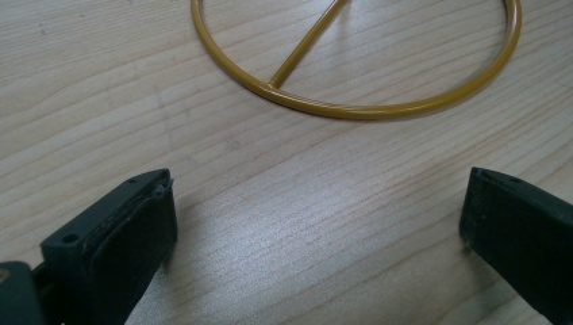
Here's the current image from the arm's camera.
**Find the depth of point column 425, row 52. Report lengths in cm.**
It's roughly 13.9 centimetres from the lens.

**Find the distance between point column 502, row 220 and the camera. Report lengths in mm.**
About 76 millimetres from the camera.

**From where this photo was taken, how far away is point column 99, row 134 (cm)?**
Point column 99, row 134 sits about 12.8 centimetres away.

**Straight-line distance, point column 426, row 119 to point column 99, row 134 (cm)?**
About 14.2 centimetres, straight-line.

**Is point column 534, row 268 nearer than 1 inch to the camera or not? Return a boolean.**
False

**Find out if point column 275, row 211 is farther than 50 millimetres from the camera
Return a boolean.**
True

